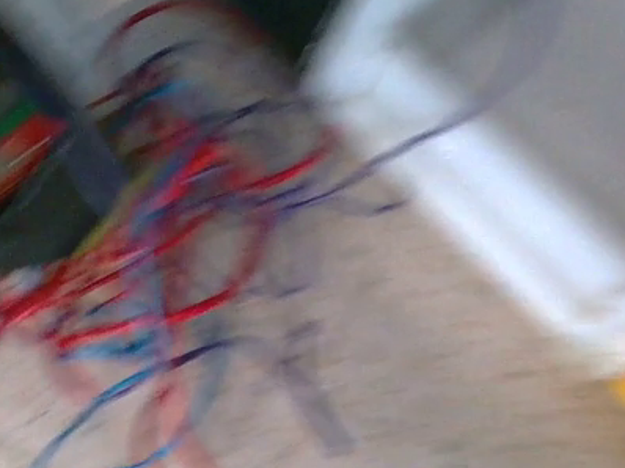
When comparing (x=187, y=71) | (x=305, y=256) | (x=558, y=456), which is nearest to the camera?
(x=558, y=456)

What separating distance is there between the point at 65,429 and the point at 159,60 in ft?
0.468

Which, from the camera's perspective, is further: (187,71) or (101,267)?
(187,71)

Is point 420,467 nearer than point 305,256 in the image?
Yes

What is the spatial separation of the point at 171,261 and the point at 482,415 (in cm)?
11.3

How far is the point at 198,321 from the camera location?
20.4cm

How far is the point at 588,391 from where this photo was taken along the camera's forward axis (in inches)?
7.52

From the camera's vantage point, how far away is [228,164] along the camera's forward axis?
22.3 centimetres

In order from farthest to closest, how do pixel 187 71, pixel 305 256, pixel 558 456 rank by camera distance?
pixel 187 71, pixel 305 256, pixel 558 456

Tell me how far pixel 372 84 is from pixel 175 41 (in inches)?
3.55

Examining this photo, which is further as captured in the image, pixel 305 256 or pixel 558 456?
pixel 305 256

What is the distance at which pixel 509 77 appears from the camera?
8.90 inches

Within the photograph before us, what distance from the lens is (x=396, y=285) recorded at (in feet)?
0.674

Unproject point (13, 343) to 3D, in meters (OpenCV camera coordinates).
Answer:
(-0.106, 0.038, 0.205)

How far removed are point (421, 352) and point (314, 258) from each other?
4.6 cm

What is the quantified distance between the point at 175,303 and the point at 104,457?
0.056 metres

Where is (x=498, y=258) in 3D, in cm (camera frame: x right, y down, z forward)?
(5.9, 0.8, 20.6)

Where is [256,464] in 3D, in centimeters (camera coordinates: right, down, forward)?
(-1.7, 7.2, 18.8)

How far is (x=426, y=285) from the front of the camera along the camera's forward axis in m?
0.205

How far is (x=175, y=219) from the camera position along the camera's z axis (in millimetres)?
212

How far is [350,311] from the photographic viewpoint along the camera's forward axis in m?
0.203

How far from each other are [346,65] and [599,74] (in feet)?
0.295

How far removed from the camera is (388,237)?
0.211 meters
